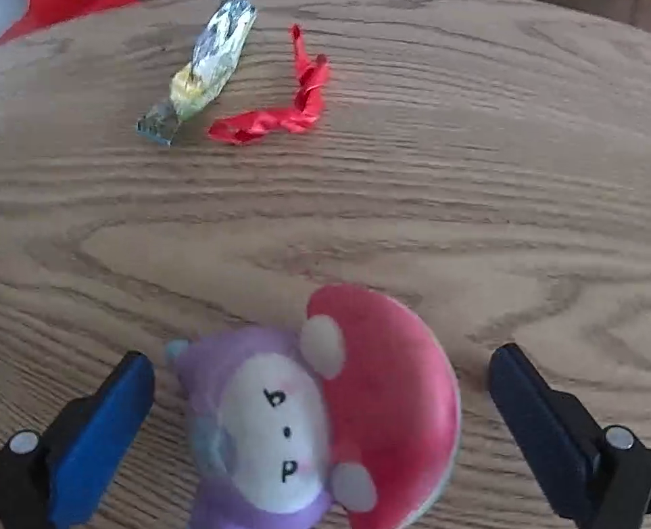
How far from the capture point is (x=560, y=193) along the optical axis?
0.139 metres

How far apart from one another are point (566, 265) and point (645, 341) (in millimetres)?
42

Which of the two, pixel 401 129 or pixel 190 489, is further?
pixel 401 129

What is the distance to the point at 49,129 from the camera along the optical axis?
0.635ft

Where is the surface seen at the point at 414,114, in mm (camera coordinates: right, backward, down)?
(37, -162, -62)

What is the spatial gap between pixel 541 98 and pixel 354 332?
14.8cm

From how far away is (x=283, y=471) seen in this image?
79 millimetres

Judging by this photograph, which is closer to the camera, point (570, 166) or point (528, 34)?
point (570, 166)

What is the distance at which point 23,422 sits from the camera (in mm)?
123

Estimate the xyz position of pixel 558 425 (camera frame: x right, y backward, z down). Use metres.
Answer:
(0.050, -0.074, 0.035)

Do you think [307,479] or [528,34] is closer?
[307,479]

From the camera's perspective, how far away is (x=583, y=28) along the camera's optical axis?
0.182 metres

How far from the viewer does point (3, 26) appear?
0.864m

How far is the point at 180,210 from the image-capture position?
155 millimetres

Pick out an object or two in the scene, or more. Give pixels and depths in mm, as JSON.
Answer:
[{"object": "mushroom plush toy", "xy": [313, 417], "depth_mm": 84}, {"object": "red twisted wrapper", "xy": [305, 113], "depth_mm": 159}, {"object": "crumpled foil wrapper", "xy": [203, 65], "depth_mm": 170}]

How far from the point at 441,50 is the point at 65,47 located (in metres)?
0.268

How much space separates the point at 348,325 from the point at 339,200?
70 millimetres

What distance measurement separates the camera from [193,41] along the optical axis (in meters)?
0.207
